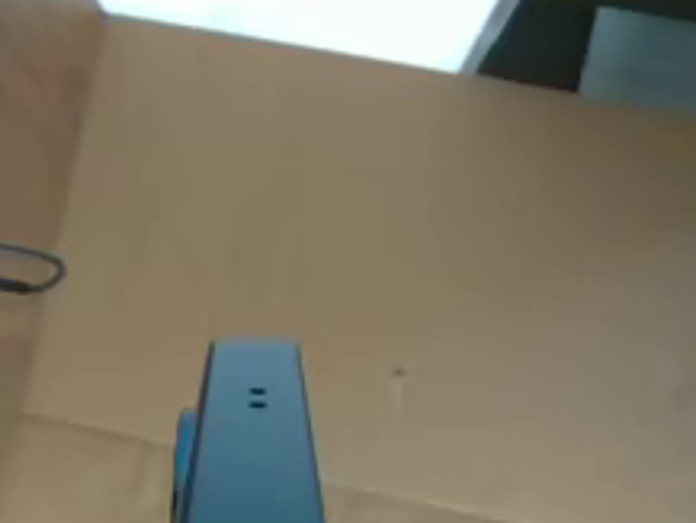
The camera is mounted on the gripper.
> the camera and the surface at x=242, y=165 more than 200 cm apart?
no
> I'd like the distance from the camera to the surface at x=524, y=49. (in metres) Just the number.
1.045
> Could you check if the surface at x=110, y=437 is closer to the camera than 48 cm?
no
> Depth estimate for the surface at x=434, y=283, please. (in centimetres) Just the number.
101.2
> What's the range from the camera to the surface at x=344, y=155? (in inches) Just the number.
40.6
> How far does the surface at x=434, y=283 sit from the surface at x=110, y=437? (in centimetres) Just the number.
34.7
